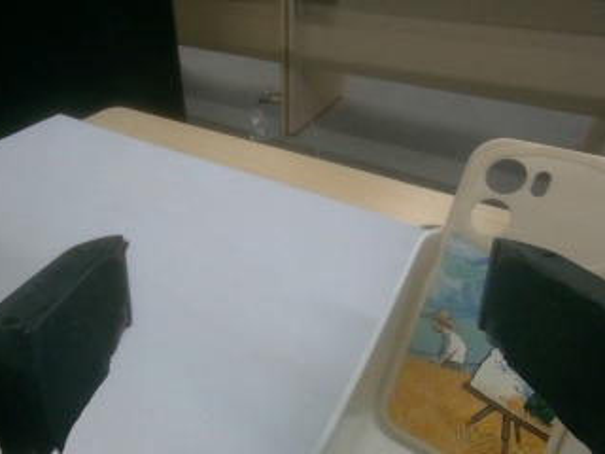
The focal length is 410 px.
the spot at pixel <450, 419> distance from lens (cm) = 21.9
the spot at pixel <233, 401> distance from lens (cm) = 24.8
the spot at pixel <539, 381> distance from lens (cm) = 8.3
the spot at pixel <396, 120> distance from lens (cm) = 207.9
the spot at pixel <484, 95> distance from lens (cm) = 149.4
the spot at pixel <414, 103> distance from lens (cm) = 224.0
